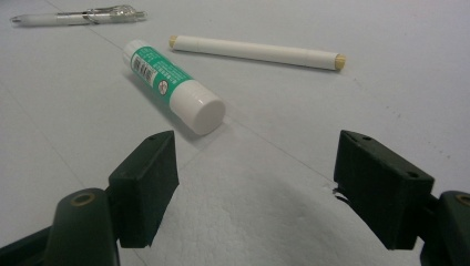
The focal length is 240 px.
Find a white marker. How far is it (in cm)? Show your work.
Pixel: (297, 57)
Edges: (169, 40), (344, 62)
Size in the image = sqrt((344 - 169)^2 + (62 - 40)^2) = 176 px
Actual size ≈ 14.4 cm
Distance = focal length * actual size / size in the image = 240 * 14.4 / 176 = 19.6 cm
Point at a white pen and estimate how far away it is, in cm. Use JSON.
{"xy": [118, 13], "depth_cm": 25.4}
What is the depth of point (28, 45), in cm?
23.7
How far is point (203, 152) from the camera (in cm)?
14.8
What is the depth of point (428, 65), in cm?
18.6
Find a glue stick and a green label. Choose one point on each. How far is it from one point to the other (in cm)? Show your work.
Glue stick: pixel (194, 103), depth ≈ 14.1 cm
Green label: pixel (163, 75), depth ≈ 15.7 cm
Difference across the image ≈ 3.0 cm
Depth difference = 15.7 - 14.1 = 1.6 cm
Distance = sqrt(difference across the image^2 + depth difference^2) = sqrt(3.0^2 + 1.6^2) = 3.4 cm
